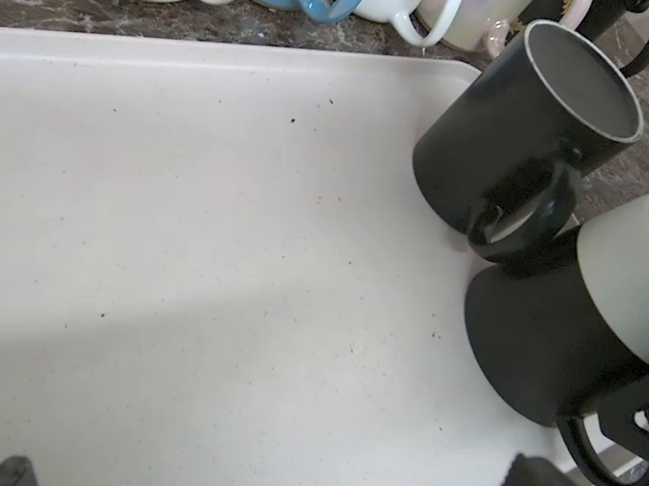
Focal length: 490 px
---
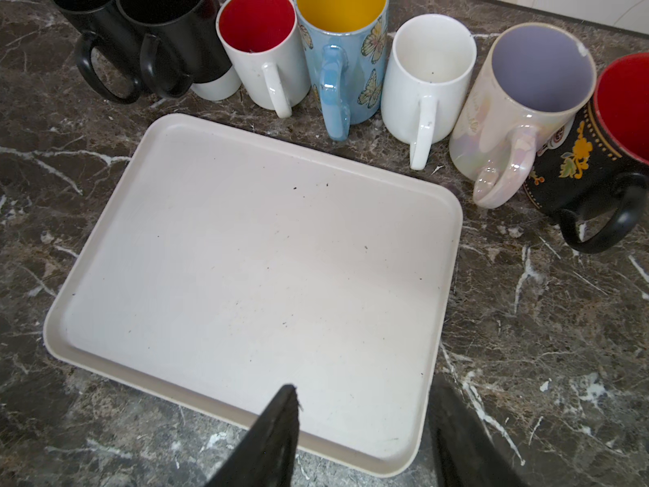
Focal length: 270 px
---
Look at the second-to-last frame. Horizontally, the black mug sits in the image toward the right.
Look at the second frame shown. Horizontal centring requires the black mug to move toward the right.
